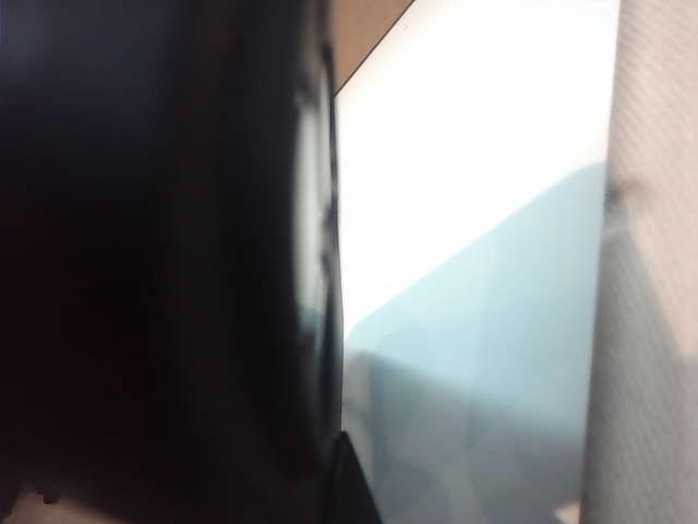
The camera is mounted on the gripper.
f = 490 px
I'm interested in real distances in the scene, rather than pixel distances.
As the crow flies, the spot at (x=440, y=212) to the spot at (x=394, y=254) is 1 inch.
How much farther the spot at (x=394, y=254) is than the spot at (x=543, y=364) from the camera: 2 inches.
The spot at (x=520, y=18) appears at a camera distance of 8 inches.
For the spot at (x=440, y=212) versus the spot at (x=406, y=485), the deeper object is the spot at (x=440, y=212).
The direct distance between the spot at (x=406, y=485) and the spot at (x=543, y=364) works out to 2 inches.
